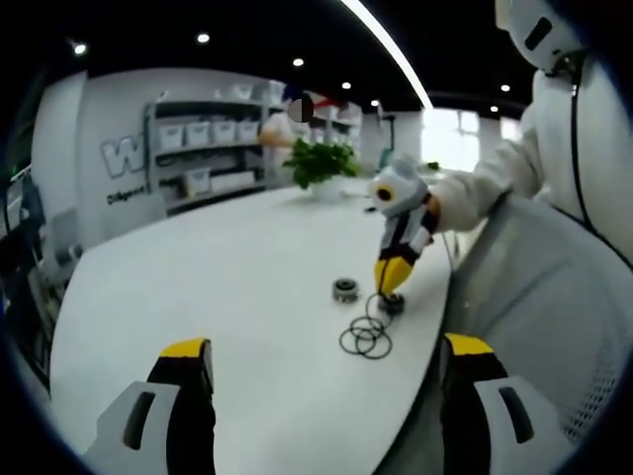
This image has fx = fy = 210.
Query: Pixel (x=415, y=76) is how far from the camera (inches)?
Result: 97.4 inches
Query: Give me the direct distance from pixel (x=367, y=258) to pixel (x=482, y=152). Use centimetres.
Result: 523.0 centimetres
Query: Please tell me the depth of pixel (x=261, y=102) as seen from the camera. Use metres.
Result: 2.145 metres
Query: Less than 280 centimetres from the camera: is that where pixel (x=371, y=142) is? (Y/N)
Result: N
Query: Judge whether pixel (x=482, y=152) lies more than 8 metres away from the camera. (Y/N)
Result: N
